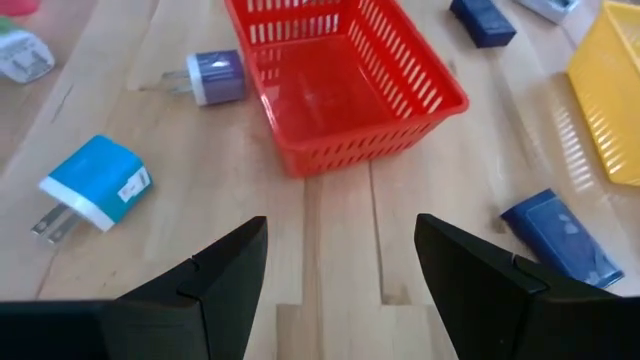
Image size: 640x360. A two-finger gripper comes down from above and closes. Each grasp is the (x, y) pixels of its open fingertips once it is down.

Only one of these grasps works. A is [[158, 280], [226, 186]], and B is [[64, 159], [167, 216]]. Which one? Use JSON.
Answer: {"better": "B", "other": "misses"}

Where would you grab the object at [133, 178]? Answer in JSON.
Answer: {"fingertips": [[35, 203], [181, 175]]}

